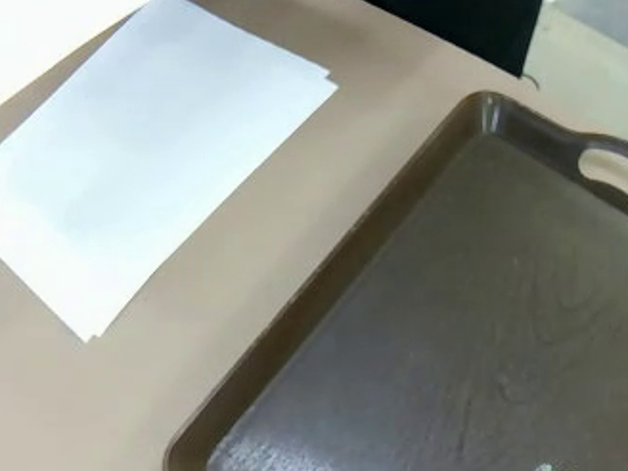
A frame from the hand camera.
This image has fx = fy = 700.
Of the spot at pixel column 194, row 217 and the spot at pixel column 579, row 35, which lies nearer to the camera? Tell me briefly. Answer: the spot at pixel column 194, row 217
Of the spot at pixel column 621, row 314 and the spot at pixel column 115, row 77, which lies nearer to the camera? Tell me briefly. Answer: the spot at pixel column 621, row 314
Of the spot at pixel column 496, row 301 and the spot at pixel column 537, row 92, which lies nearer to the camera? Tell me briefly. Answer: the spot at pixel column 496, row 301
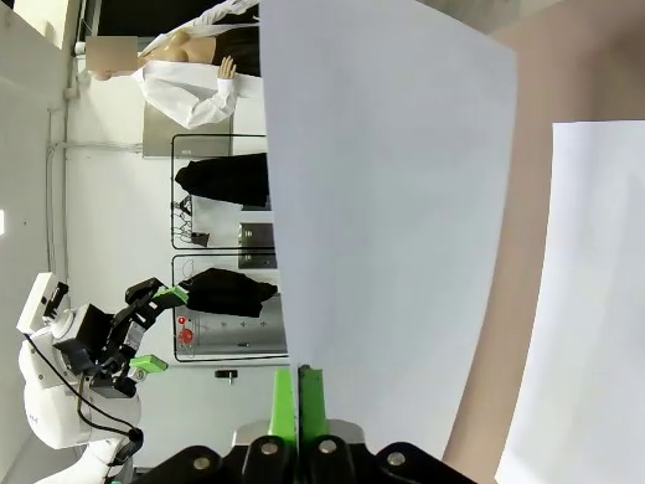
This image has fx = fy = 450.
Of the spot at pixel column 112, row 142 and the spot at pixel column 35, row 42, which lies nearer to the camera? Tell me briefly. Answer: the spot at pixel column 35, row 42
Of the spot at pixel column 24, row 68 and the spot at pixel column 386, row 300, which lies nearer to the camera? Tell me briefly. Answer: the spot at pixel column 386, row 300
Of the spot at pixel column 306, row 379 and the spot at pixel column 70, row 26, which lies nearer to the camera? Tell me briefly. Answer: the spot at pixel column 306, row 379
